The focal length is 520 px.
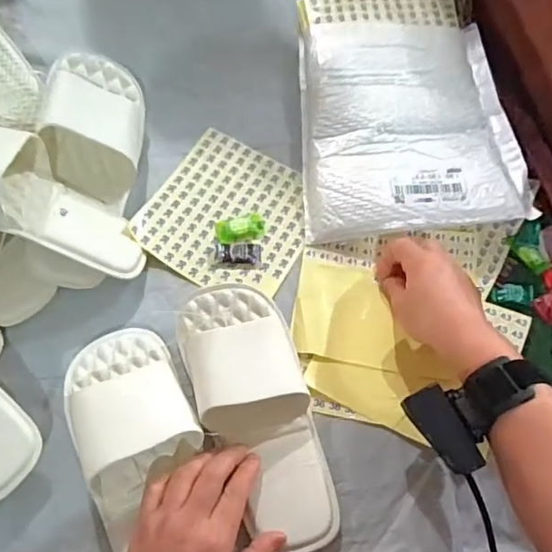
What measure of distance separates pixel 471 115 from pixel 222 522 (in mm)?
479

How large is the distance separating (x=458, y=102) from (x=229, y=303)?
0.339m

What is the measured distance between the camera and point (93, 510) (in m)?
0.397

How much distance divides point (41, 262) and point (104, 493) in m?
0.218

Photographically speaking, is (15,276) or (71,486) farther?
(15,276)

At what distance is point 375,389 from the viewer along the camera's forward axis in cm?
47.6

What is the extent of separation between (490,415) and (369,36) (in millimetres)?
446

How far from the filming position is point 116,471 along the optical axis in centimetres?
40.0

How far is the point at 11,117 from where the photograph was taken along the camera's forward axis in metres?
0.514

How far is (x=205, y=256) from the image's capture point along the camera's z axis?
0.518m

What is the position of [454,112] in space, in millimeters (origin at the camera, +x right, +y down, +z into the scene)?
(185, -170, 593)

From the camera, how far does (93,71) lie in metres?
0.538

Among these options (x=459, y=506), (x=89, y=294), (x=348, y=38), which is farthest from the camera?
(x=348, y=38)

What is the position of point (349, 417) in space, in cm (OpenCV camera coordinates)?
(6.5, 12.6, 46.2)

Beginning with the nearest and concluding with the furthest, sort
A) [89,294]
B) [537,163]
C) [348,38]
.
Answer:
[89,294] → [537,163] → [348,38]

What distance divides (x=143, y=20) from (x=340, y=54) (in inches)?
9.36

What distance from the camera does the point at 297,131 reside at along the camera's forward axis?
0.592 meters

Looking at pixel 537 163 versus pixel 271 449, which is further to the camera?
pixel 537 163

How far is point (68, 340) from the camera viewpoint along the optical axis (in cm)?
46.5

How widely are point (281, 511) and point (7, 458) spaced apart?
0.726 feet

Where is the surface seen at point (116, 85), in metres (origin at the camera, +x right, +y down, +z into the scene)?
(-0.164, -0.192, 0.544)

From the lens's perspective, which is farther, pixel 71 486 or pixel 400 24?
pixel 400 24

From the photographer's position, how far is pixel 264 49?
62.4 centimetres
